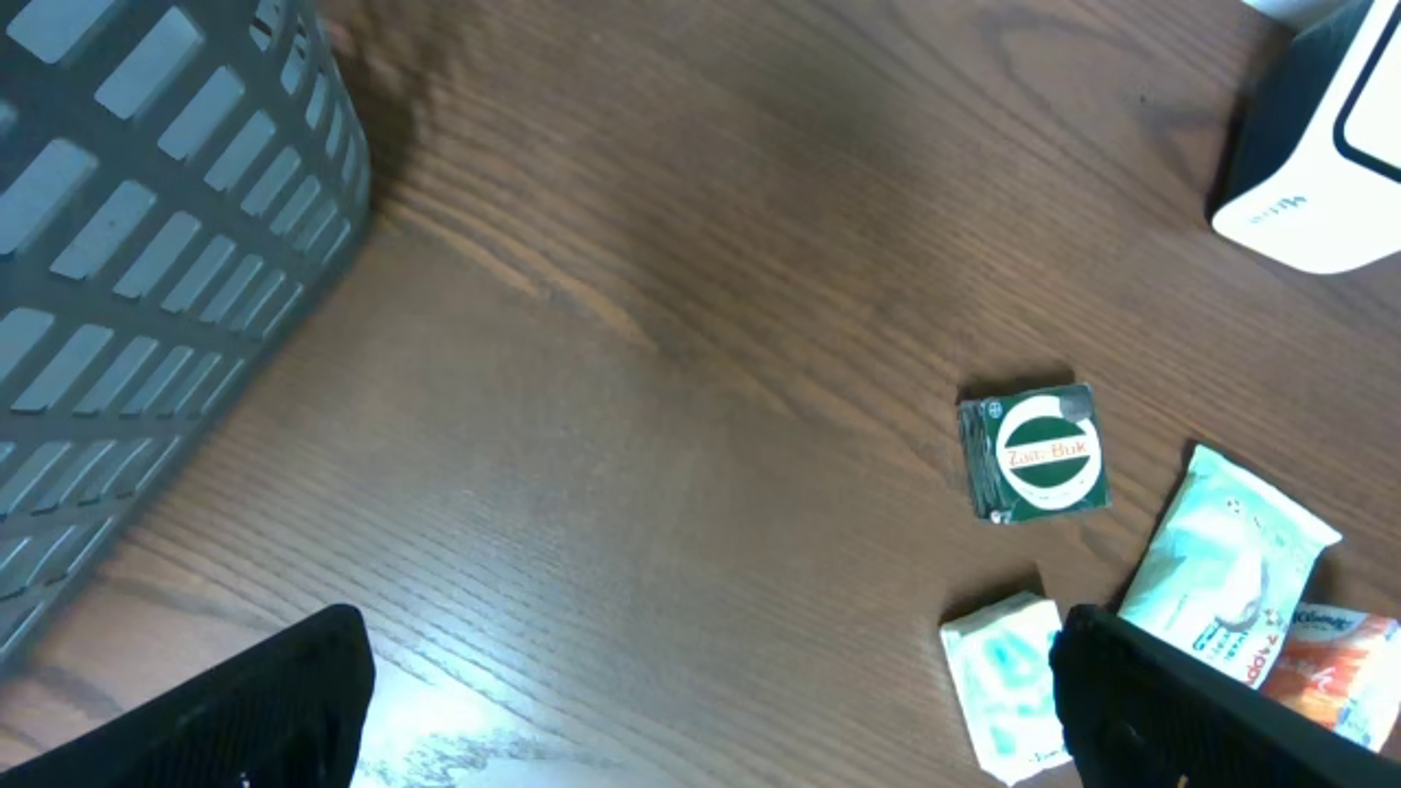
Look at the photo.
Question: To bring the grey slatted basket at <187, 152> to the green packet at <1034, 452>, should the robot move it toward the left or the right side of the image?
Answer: right

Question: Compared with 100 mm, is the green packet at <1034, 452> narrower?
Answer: Yes

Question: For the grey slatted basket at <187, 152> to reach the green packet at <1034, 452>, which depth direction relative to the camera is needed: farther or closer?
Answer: farther

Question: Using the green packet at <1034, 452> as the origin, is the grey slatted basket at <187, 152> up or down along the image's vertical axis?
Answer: up

